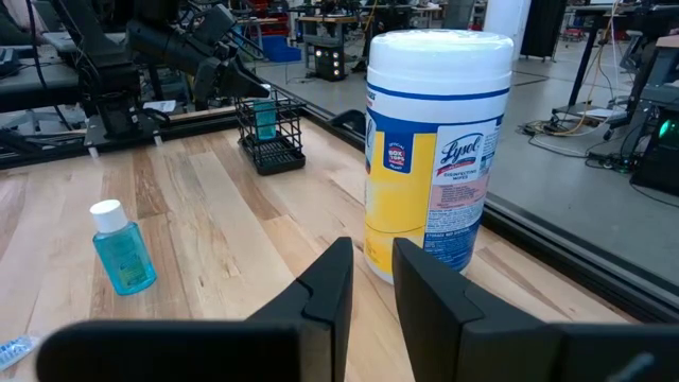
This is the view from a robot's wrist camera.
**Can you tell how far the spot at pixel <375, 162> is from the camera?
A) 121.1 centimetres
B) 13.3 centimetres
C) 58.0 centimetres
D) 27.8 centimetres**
D) 27.8 centimetres

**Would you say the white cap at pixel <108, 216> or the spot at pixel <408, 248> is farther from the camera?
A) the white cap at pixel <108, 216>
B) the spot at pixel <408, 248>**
A) the white cap at pixel <108, 216>

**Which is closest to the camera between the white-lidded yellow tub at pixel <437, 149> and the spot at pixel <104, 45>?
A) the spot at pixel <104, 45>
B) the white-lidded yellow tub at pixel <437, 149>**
B) the white-lidded yellow tub at pixel <437, 149>

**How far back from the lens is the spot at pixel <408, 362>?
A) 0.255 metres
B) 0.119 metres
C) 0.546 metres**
A) 0.255 metres

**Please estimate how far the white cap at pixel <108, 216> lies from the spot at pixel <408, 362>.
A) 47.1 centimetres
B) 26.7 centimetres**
B) 26.7 centimetres

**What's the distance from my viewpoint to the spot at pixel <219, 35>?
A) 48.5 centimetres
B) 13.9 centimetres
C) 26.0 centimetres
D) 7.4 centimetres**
A) 48.5 centimetres

